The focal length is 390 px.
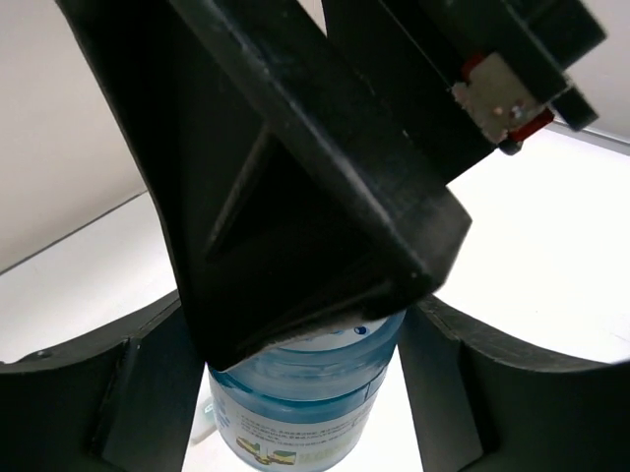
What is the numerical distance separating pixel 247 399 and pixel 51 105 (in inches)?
21.48

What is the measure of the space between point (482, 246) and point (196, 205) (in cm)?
40.8

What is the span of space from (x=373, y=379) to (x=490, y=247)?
0.358 m

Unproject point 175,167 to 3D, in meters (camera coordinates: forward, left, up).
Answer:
(0.069, 0.026, 0.013)

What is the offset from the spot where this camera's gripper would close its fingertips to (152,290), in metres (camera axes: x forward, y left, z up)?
(0.313, 0.194, -0.043)

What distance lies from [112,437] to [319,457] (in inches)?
2.67

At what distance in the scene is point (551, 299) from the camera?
36.7cm

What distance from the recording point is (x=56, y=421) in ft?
0.204

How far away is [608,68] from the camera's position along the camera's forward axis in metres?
0.509

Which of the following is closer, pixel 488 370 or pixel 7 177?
pixel 488 370

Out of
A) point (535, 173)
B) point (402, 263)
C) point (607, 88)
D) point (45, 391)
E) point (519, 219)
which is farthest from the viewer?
point (607, 88)

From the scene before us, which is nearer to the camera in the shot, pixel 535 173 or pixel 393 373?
pixel 393 373

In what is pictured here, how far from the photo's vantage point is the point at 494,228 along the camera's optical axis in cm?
43.6

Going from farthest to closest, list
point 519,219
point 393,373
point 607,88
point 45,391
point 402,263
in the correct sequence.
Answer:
point 607,88
point 519,219
point 393,373
point 45,391
point 402,263

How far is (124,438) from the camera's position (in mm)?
83

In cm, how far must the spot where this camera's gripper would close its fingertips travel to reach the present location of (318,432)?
5.5

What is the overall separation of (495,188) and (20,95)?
0.594 meters

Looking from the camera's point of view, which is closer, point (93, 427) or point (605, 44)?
point (93, 427)

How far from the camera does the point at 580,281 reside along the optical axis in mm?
374

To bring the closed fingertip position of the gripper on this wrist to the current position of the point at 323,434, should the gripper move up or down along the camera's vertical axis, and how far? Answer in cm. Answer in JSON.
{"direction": "down", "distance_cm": 4.1}

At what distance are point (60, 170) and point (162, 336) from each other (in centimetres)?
55.1

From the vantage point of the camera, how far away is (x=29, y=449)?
0.060 meters

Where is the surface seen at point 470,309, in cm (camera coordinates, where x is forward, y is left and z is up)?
(37.5, -14.9, -6.6)

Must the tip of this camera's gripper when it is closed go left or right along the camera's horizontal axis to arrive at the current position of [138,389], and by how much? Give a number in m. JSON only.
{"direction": "left", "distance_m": 0.036}

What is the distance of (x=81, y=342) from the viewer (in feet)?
0.274

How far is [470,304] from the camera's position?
37.8 cm

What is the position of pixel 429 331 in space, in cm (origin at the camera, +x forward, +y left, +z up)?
(10.6, -3.1, -2.5)
